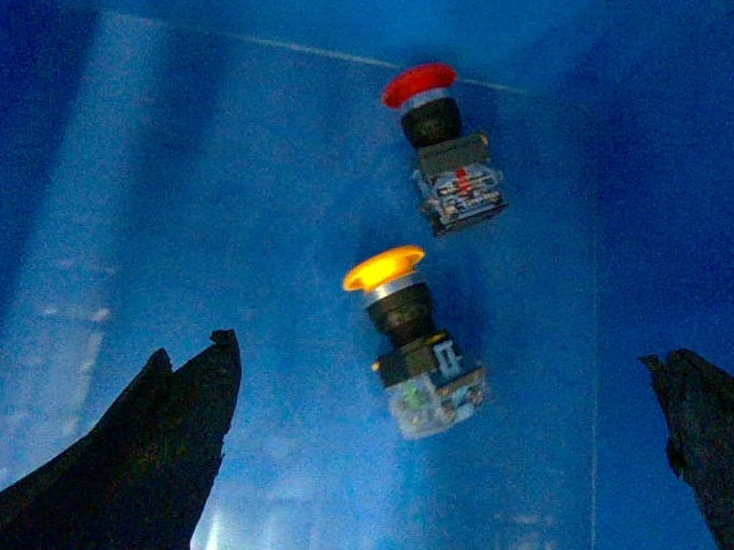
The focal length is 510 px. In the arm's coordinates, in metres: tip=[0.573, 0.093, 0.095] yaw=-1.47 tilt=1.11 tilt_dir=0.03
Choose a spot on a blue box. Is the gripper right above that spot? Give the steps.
Blue box: at (151, 165)
Where the gripper would land: (371, 479)
Offset right in the picture ≈ -0.114 m
Offset up in the picture ≈ 0.125 m
Picture right, in the arm's axes = (cos(yaw), sin(yaw)) = (cos(-1.47), sin(-1.47)) = (0.101, -0.995)
Picture up, in the arm's axes = (-sin(yaw), cos(yaw)) = (0.995, 0.101)
Move = offset right × picture right + offset up × picture up = -0.114 × (0.101, -0.995) + 0.125 × (0.995, 0.101) = (0.113, 0.126) m
New position = tip + move = (0.573, 0.093) + (0.113, 0.126) = (0.686, 0.219) m
Length of the move = √(0.113² + 0.126²) = 0.169 m
Lined up (within 0.02 m)? 0.169 ≥ 0.02, so no
